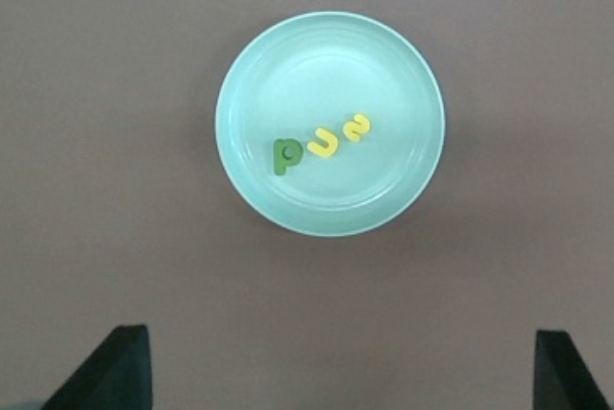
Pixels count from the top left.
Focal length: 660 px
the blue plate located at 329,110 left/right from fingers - Left by 1.6 inches
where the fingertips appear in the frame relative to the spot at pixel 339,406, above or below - Above
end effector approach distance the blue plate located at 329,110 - 16.9 inches
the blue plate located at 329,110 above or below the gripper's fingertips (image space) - Above
